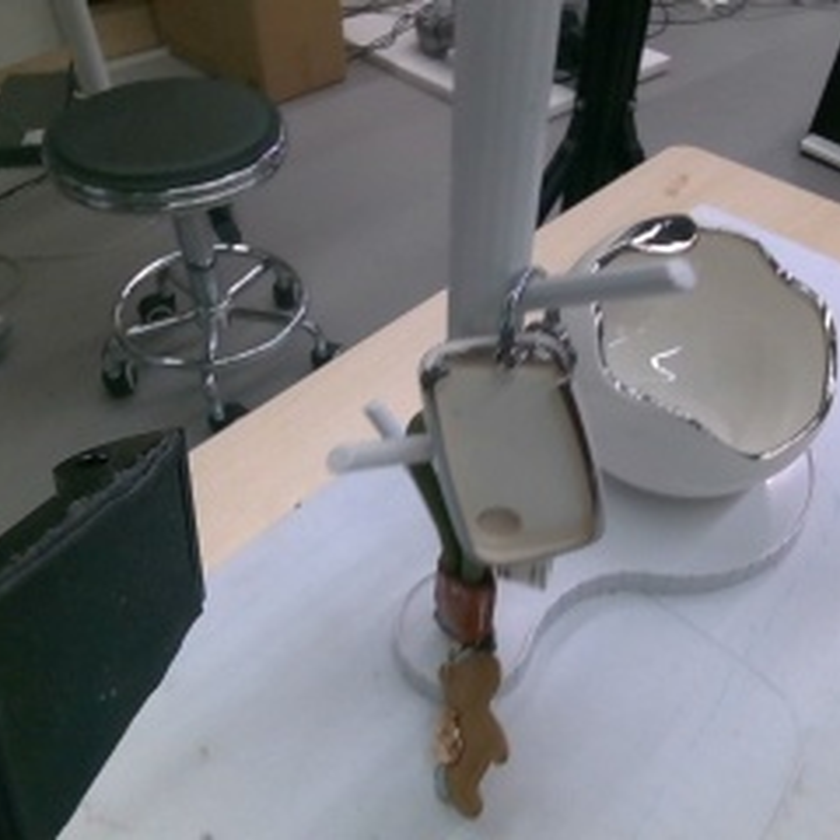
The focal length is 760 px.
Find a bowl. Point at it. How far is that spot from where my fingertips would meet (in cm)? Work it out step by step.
Where the fingertips would meet: at (548, 470), depth ≈ 11.4 cm
Bowl: at (708, 362), depth ≈ 39.2 cm
Ahead = object depth - fingertip depth = 39.2 - 11.4 = 27.8 cm
Right of the fingertips ≈ 10.6 cm
Down from the fingertips ≈ -3.7 cm
Distance = √(ahead² + right² + down²) = √(27.8² + 10.6² + (-3.7)²) = 30.0 cm
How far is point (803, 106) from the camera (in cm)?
223.4
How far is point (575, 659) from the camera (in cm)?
32.1
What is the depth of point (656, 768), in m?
0.292
